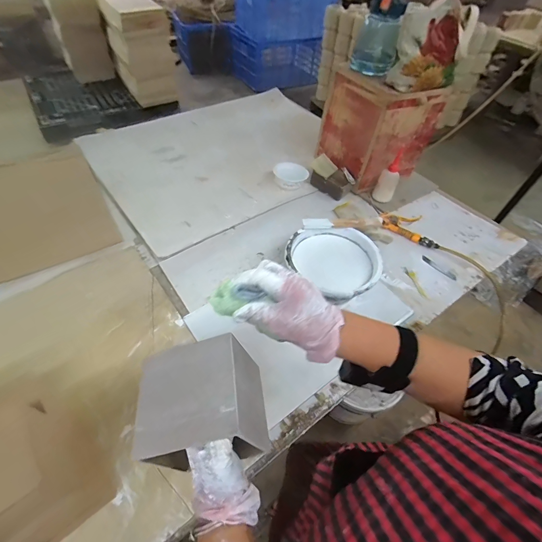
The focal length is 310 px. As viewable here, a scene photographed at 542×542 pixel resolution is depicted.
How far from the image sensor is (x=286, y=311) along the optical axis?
0.323 metres

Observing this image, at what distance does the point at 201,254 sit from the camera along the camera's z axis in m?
0.804

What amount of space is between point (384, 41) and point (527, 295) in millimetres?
1427

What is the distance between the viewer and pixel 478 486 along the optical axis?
0.207 metres

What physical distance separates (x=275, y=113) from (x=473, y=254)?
944mm

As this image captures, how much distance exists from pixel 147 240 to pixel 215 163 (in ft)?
1.307

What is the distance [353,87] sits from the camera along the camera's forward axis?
0.870m

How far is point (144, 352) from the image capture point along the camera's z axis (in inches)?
25.12

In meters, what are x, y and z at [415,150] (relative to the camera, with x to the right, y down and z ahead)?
(0.474, -0.394, 1.011)

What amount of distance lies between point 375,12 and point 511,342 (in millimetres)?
1540

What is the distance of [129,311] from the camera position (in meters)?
0.692

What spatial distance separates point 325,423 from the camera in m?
1.212

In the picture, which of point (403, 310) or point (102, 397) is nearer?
point (102, 397)

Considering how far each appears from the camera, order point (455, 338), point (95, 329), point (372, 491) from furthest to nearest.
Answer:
point (455, 338), point (95, 329), point (372, 491)

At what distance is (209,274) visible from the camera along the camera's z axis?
77.4 centimetres

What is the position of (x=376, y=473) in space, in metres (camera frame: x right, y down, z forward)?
(0.093, 0.179, 0.271)

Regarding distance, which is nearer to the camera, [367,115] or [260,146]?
[367,115]

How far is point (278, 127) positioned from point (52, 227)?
1160 mm

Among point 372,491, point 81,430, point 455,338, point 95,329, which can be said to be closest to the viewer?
point 372,491

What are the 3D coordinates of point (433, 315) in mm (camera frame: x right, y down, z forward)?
(383, 104, 727)

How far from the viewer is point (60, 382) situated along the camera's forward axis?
1.792ft

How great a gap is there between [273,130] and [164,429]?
1166mm

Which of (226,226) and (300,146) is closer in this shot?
(226,226)
